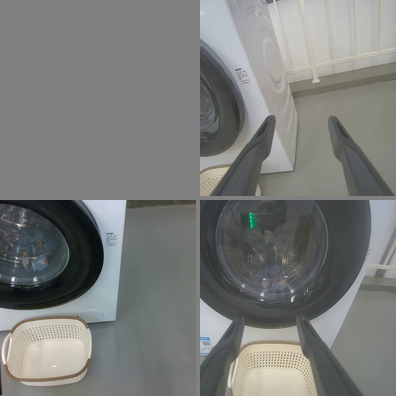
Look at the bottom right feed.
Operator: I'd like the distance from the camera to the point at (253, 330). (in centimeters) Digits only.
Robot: 46.1
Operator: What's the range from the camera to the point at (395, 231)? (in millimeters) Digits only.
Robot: 1282
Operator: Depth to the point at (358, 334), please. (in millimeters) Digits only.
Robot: 804
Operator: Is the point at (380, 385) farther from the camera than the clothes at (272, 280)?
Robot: Yes
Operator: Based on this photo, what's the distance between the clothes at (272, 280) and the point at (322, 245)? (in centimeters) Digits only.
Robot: 17.2
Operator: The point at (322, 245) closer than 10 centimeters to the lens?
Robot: No
